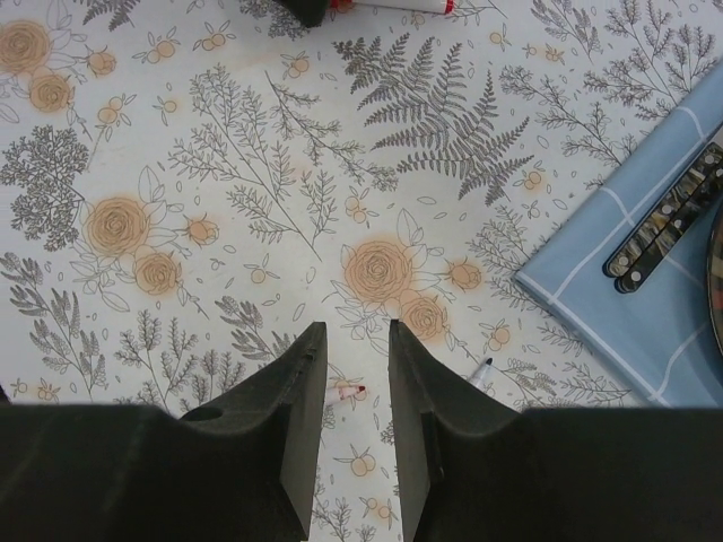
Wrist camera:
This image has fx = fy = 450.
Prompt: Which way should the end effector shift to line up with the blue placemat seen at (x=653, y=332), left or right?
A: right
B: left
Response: A

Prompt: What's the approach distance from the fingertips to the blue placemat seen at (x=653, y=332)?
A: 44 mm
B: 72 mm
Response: B

